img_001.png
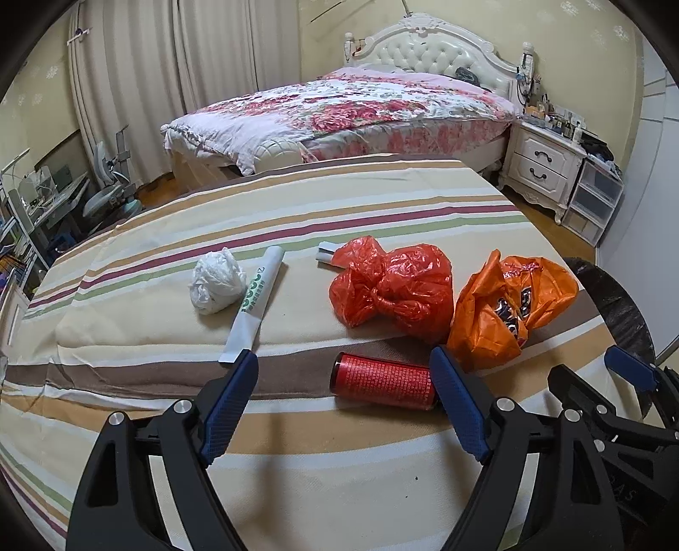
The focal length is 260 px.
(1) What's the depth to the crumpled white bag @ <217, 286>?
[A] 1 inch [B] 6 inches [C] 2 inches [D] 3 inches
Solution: B
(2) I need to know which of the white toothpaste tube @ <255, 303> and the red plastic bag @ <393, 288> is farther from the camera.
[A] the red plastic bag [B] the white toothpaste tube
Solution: B
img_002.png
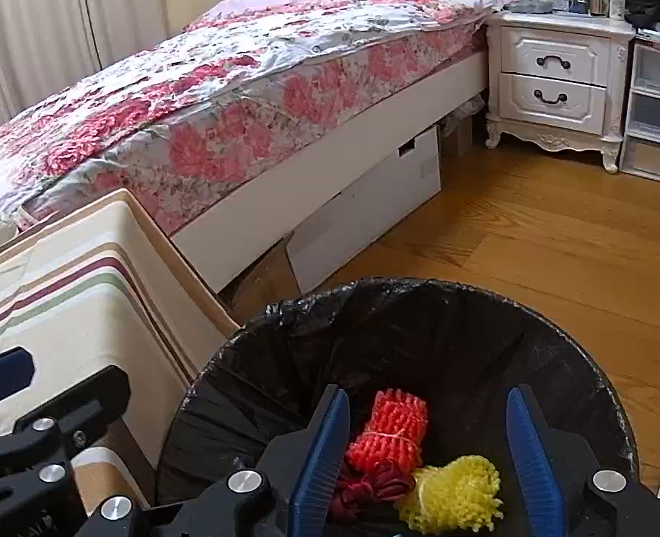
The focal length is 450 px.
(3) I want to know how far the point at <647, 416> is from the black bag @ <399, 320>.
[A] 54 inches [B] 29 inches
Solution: B
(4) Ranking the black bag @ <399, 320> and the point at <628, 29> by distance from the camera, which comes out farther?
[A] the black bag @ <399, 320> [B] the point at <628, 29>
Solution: B
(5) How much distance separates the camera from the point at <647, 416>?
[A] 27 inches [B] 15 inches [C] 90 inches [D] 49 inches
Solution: A
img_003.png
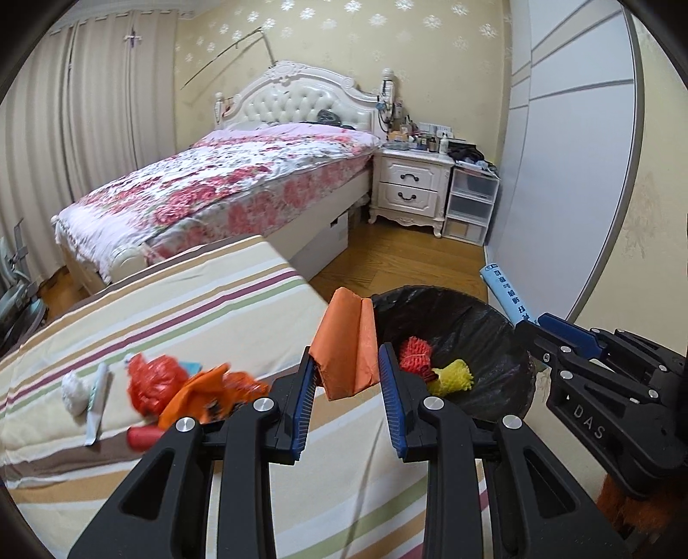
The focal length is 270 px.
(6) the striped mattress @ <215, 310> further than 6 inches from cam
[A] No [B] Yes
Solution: B
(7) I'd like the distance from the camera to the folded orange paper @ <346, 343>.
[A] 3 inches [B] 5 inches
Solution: B
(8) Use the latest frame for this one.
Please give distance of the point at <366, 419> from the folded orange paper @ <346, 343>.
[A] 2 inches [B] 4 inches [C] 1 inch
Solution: B
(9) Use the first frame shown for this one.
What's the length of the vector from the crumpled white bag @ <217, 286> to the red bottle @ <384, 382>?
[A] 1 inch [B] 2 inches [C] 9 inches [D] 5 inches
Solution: D
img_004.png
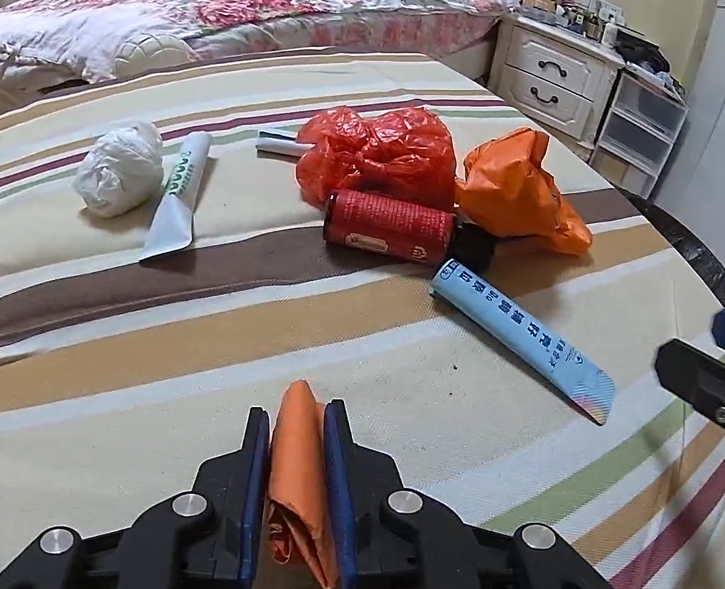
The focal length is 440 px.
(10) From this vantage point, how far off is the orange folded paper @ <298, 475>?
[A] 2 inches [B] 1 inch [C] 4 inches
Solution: C
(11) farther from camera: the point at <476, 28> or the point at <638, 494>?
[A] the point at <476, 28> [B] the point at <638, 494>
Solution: A
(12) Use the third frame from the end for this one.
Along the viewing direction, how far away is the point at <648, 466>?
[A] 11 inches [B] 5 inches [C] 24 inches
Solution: C
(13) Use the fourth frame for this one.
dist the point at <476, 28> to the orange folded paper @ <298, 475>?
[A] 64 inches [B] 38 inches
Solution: A
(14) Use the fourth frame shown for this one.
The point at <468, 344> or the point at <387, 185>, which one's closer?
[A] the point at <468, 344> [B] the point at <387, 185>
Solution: A
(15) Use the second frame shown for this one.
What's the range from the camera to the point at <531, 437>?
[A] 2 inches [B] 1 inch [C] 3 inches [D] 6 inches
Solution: C
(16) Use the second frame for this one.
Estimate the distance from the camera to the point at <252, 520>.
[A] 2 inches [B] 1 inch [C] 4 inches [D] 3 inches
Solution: D
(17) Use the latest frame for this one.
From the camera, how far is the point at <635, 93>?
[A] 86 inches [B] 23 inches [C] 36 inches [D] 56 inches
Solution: D
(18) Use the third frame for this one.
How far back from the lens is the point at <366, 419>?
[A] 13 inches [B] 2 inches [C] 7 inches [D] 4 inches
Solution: C
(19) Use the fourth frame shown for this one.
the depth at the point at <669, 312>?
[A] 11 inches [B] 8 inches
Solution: B
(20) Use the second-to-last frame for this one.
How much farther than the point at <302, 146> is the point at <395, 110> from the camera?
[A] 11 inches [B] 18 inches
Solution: B
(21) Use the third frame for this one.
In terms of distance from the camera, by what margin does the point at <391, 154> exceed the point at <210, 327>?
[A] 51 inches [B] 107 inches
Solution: A
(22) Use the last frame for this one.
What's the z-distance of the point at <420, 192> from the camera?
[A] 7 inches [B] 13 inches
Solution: A
